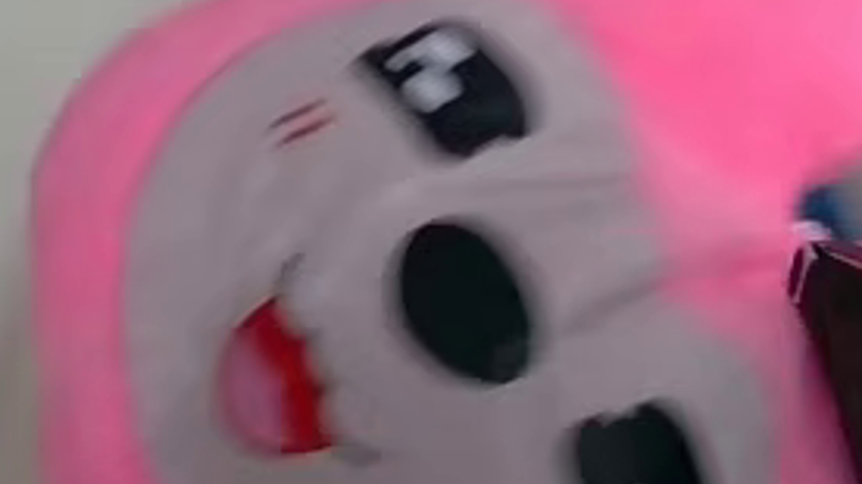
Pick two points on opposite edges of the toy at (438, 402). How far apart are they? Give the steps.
True span: about 6.3 cm
Endpoints: (48, 402), (826, 402)
Span in pixels = 826 - 48 = 778 px
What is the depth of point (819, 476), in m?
0.096
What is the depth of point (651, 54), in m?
0.111
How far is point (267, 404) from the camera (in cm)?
9.7
